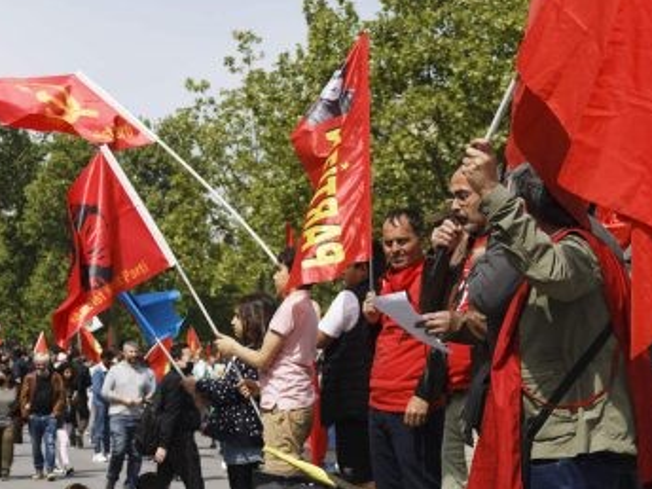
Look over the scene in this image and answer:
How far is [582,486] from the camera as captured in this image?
555 centimetres

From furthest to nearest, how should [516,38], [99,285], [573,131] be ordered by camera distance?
[516,38], [99,285], [573,131]

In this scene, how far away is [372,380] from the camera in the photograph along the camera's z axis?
27.8ft

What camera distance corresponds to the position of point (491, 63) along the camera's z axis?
3628 centimetres

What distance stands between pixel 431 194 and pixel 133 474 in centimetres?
2014

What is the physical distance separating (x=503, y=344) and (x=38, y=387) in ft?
55.2

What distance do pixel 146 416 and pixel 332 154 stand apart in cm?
440

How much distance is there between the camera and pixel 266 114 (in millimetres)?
43820

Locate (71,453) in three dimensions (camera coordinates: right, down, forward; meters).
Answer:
(-4.22, 3.46, 28.44)

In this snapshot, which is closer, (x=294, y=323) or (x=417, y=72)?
(x=294, y=323)

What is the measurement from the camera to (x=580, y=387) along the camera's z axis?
18.4ft

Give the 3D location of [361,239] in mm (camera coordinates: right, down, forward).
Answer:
(202, -28, 9863)

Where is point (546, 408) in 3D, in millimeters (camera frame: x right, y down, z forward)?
(720, 534, 5606)

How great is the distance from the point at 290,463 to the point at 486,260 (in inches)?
60.2

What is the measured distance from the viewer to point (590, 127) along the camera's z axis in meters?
5.93

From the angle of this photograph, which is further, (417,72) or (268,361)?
(417,72)

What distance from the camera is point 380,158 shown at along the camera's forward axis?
3815 centimetres

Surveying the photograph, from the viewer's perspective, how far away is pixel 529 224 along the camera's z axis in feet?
17.7

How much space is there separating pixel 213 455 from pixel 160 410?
46.1ft

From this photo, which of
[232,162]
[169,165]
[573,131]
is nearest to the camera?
[573,131]

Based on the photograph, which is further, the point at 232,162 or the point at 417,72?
the point at 232,162

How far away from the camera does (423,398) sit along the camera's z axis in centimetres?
783

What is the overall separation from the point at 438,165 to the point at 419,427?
30234 mm
